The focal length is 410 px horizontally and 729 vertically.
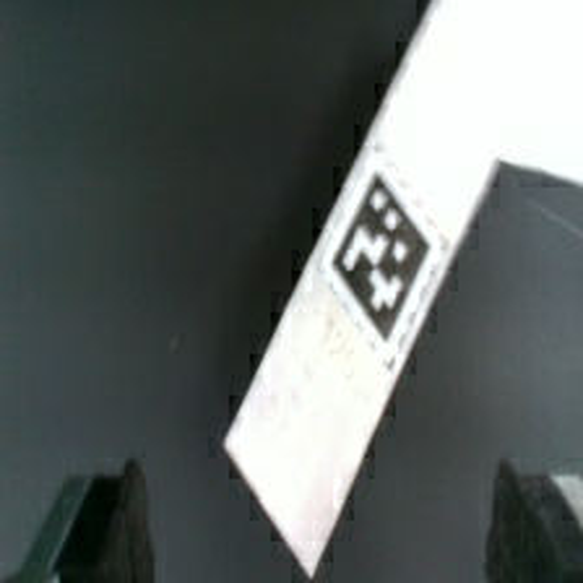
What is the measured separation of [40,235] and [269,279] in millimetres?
80

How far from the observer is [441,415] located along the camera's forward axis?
0.458 ft

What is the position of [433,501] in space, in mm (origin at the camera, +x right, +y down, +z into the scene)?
(46, 40, 138)

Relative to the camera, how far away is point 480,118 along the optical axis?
4.57 inches

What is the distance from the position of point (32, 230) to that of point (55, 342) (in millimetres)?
24

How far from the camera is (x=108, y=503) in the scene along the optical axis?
0.073 m

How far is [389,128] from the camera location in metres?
0.116

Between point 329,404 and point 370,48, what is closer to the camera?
point 329,404

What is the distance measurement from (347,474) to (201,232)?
0.070 metres

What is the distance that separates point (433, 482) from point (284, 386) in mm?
60

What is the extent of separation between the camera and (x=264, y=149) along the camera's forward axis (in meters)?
0.146

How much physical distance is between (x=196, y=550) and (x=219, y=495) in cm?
1.2

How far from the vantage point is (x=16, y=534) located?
5.38 inches

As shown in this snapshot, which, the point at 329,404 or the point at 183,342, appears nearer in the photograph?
the point at 329,404

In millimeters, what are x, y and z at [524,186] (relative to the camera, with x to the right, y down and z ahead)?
(81, -20, 146)

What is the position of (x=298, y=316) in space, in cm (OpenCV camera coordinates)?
(0.1, 0.5, 11.2)

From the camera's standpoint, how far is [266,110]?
147 mm

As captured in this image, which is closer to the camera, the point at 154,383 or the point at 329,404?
the point at 329,404

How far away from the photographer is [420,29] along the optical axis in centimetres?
12.0

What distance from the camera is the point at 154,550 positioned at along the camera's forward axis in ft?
0.447

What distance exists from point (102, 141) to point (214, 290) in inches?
1.97
